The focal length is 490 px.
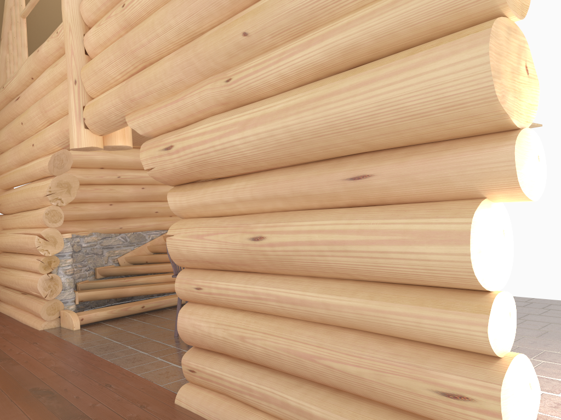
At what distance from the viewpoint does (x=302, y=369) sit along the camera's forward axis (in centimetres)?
313

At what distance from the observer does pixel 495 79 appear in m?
2.14

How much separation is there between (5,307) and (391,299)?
935cm

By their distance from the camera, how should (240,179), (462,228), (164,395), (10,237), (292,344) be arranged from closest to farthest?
(462,228), (292,344), (240,179), (164,395), (10,237)

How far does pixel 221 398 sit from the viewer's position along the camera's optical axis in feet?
12.9

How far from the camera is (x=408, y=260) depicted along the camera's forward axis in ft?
8.16

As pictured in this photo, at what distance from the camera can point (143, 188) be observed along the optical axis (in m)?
10.3

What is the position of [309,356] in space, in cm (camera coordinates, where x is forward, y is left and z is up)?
(305, -18, -92)

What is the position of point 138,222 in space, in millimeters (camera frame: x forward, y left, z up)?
(10157, 2972, -269)

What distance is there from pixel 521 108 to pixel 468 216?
571 millimetres

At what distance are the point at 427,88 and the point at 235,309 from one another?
2320 mm

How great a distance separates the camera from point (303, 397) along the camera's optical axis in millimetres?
3197

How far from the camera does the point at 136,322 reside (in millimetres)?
7864

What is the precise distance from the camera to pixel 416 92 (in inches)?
94.3

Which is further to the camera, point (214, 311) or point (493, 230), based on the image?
point (214, 311)

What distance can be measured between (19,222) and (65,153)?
8.61ft

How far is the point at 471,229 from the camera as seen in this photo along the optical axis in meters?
2.25

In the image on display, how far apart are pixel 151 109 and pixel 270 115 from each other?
1.92 m

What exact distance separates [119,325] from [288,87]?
227 inches

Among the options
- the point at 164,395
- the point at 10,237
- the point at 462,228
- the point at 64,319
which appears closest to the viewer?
the point at 462,228

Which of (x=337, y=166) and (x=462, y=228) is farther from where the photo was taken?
(x=337, y=166)

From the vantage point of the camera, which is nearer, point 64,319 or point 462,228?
point 462,228

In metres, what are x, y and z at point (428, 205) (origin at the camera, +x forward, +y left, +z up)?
(2.54, -0.78, 0.02)
